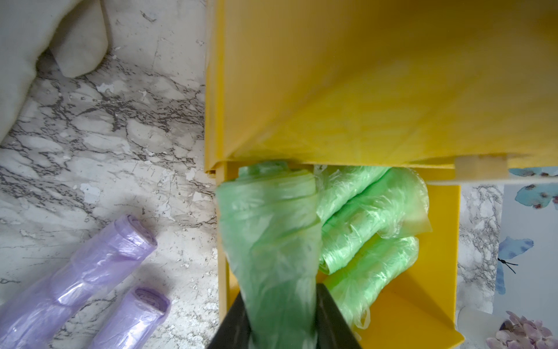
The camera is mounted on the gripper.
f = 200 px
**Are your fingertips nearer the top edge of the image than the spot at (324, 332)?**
yes

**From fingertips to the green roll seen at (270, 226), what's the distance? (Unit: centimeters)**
5 centimeters

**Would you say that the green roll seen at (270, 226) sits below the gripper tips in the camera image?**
no

